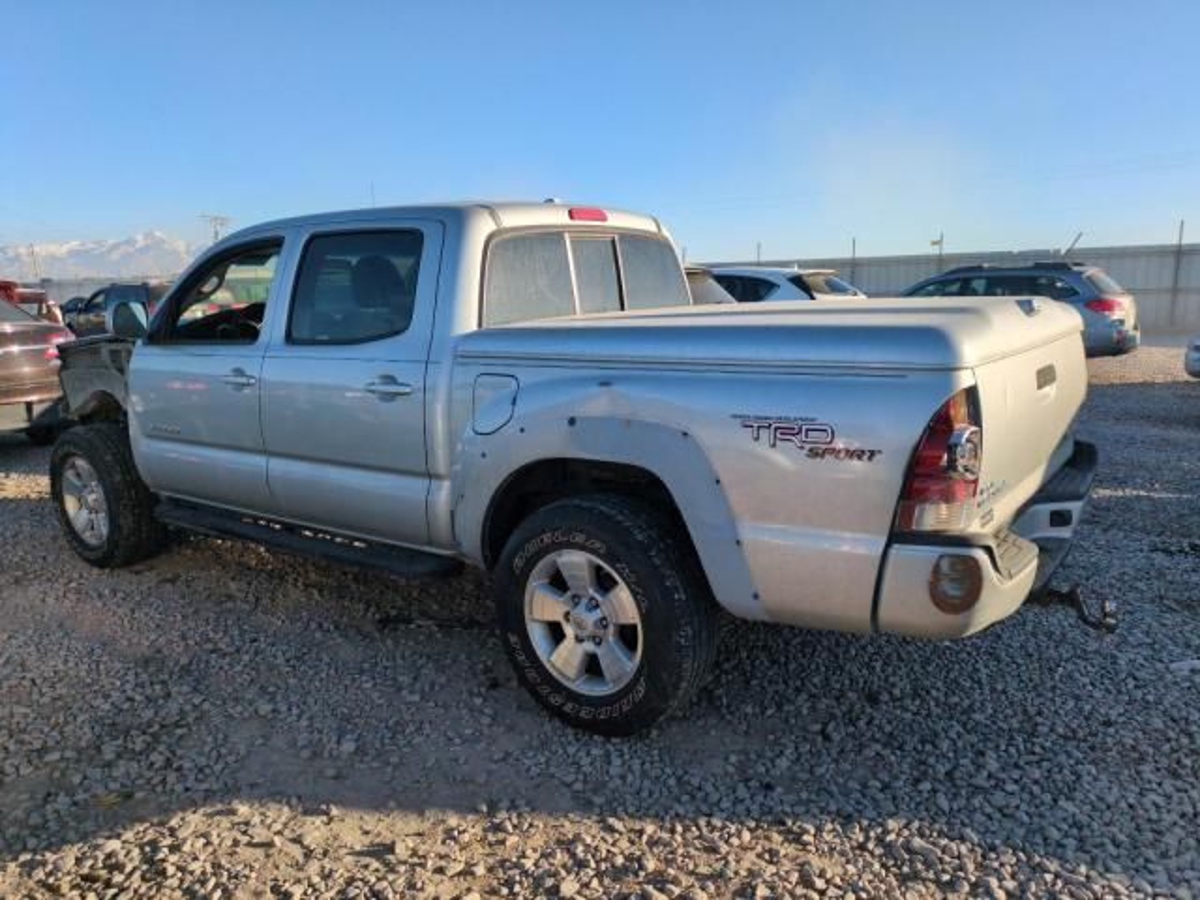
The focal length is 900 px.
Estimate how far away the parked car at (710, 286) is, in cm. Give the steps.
Edges: (684, 268), (735, 301)
Physical size ≈ 43.1 cm
Apparent size = √((735 − 684)² + (301 − 268)²) = 61 px
Distance = focal length × physical size ÷ apparent size = 900 × 43.1 ÷ 61 = 635.9 cm
